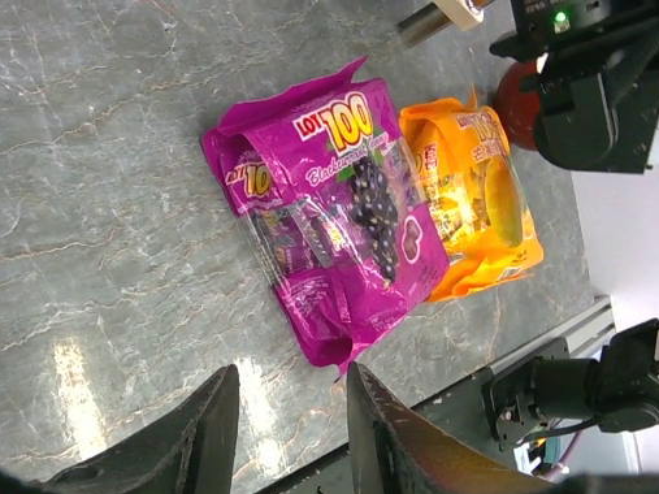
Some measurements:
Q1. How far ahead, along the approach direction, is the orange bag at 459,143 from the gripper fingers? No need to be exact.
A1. Estimated 264 mm.

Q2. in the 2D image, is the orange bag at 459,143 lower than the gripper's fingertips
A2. No.

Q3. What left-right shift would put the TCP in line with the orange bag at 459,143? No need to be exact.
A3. 126 mm right or so.

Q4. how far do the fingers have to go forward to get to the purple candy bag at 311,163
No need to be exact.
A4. 168 mm more.

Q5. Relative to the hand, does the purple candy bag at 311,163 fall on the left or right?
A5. The purple candy bag at 311,163? right.

